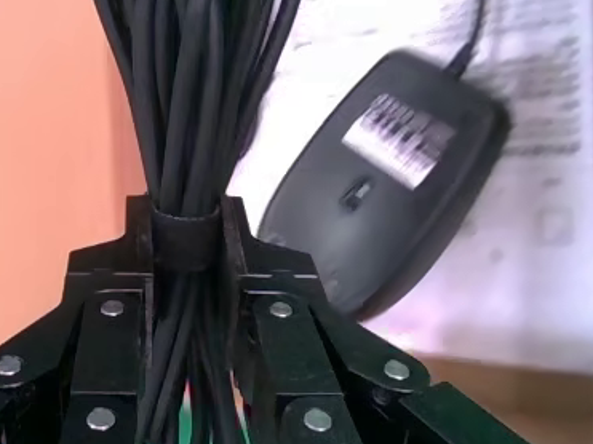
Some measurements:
If you measured from the camera, would the spot at (301, 270) or the spot at (398, 224) be closer? Answer: the spot at (301, 270)
Tell me how far into the scene the spot at (440, 43) sits, measured from the camera. Answer: 10.0 in
I'd like the distance from the camera to the spot at (517, 79). Answer: 9.6 in
How far off is the spot at (326, 384) from whoever took this picture? Answer: 4.1 in
I'm checking: the spot at (427, 273) further than 6 in from the camera? Answer: yep
